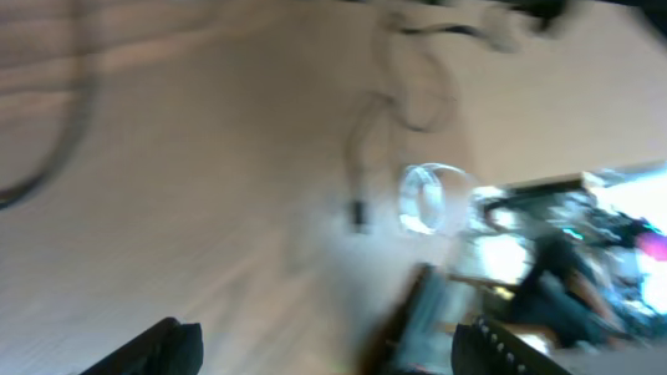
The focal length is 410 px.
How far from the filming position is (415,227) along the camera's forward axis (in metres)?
0.62

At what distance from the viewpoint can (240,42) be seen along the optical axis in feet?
1.27

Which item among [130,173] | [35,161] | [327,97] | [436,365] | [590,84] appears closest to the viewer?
[35,161]

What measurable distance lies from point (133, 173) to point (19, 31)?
0.11 meters

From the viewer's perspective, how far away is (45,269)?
234mm

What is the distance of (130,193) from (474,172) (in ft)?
2.47

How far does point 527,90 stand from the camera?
754 mm

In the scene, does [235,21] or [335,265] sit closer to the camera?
[235,21]

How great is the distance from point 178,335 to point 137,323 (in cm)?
21.5

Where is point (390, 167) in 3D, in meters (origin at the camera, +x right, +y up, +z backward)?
(0.081, 0.028, -0.585)

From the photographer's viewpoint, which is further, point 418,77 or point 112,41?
point 418,77

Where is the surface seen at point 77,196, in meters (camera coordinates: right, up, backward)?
(-0.163, -0.006, -0.254)

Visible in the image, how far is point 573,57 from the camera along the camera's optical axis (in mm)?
690

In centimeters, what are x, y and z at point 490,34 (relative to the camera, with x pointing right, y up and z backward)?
(28.2, 27.4, -73.1)

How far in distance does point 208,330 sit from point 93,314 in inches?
3.49

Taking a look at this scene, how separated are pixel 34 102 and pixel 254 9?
9.20 inches

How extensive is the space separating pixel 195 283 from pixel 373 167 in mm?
305

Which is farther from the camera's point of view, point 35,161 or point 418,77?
point 418,77

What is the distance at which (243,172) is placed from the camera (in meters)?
0.37

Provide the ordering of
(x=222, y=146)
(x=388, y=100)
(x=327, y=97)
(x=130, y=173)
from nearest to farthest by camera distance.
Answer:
(x=130, y=173) < (x=222, y=146) < (x=327, y=97) < (x=388, y=100)

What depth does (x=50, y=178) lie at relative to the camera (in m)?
0.24

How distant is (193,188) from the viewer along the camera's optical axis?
32.3cm

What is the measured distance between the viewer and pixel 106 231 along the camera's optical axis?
0.26 metres
